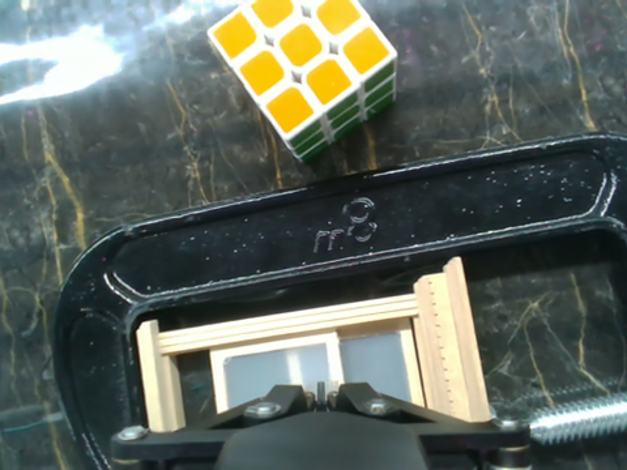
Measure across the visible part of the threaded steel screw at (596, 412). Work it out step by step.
Physical size: about 1.5 cm
Edge pixels: (594, 398), (601, 435)
Size in pixels = sqrt((601 - 594)^2 + (435 - 398)^2) = 38 px
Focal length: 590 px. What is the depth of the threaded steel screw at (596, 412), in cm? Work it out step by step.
Distance from the camera = focal length * physical size / size in pixels = 590 * 1.5 / 38 = 23.3 cm
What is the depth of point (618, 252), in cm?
25.6
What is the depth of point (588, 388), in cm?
26.2
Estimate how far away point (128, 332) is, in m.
0.26
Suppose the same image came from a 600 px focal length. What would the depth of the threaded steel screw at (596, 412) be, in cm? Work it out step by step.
Distance from the camera = focal length * physical size / size in pixels = 600 * 1.5 / 38 = 23.7 cm
